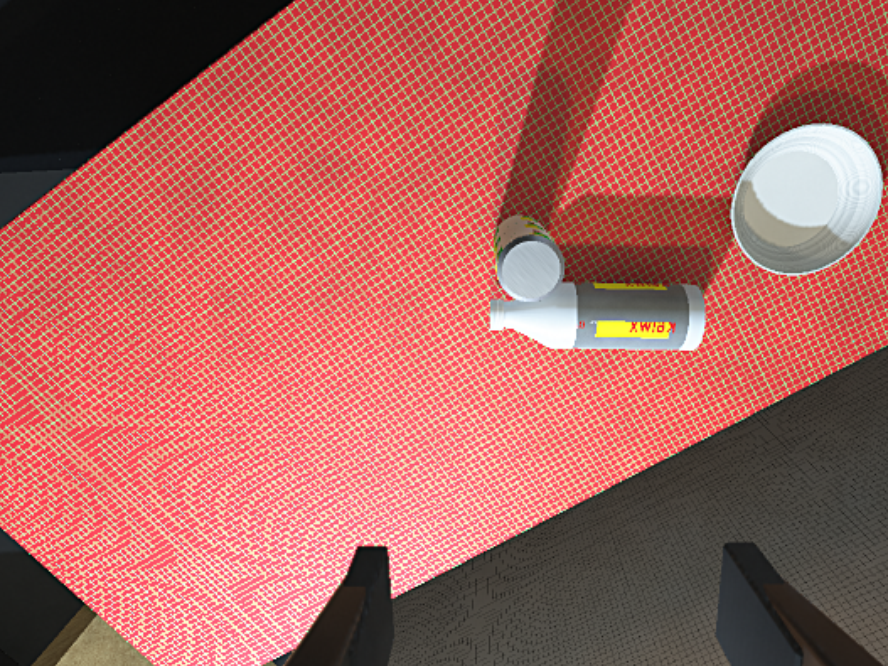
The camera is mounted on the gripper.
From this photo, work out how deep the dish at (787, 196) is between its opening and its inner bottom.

2.6 centimetres.

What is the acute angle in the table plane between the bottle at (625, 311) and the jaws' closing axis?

3°.

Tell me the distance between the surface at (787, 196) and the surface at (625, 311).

19.9 centimetres.

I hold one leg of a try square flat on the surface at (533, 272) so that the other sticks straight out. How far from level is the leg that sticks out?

90°.

